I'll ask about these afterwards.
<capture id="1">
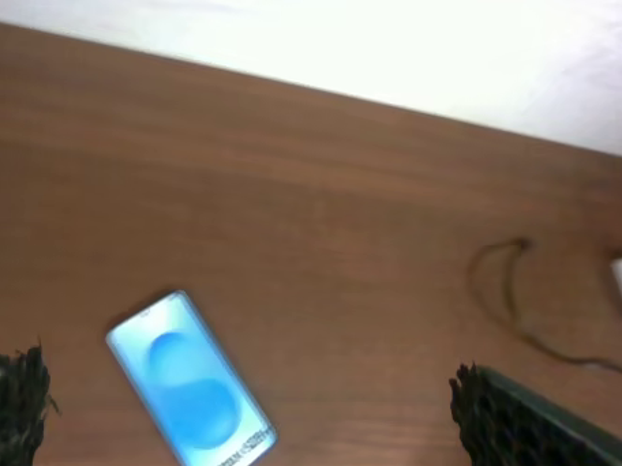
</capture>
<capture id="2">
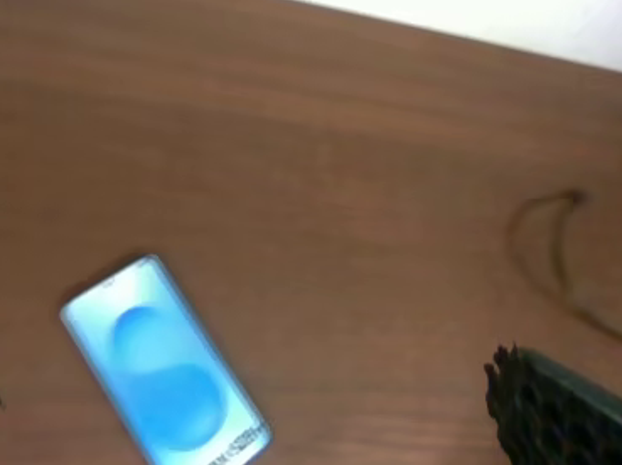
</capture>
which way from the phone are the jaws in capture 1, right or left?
right
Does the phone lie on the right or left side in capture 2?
left
